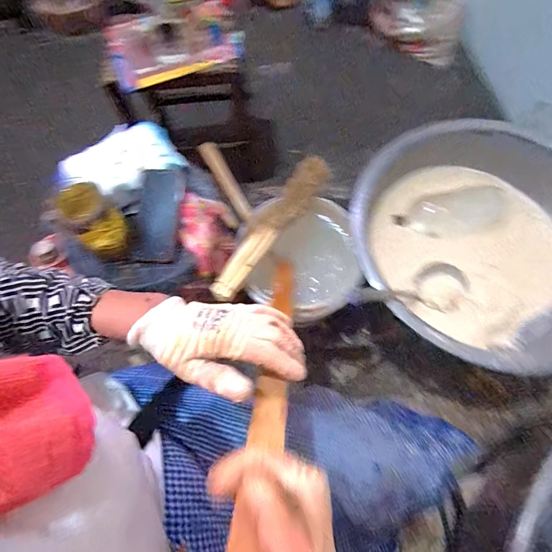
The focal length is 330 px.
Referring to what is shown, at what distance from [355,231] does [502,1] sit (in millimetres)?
1413

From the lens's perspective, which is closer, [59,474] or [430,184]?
[59,474]

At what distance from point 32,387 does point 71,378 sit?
2.2 cm

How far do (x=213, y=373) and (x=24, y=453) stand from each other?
0.150 metres

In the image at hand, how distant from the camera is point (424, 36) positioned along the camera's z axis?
1.293 meters

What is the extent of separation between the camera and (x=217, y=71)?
813 mm

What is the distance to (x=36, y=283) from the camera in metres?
0.318

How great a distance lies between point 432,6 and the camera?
1246mm

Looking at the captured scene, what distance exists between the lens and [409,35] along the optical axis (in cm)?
130.9

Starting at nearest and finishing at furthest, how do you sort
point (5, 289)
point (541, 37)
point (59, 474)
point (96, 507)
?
point (59, 474)
point (96, 507)
point (5, 289)
point (541, 37)

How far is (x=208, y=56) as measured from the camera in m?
0.773

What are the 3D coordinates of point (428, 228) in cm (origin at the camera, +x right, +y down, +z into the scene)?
(35.1, -10.9, 75.6)

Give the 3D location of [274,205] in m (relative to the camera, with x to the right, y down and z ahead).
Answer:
(-0.004, -0.143, 0.662)

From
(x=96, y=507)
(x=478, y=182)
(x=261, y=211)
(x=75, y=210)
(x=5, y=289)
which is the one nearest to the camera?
(x=96, y=507)

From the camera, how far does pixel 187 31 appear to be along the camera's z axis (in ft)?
2.696

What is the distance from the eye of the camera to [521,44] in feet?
4.422

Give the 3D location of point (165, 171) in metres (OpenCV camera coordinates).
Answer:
(-0.197, -0.187, 0.587)

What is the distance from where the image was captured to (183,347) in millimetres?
298

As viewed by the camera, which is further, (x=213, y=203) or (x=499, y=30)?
(x=499, y=30)

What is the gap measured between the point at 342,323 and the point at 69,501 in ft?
2.307

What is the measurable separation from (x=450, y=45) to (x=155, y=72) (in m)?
1.148

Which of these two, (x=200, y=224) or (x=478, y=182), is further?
(x=478, y=182)

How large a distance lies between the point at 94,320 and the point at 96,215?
273 millimetres
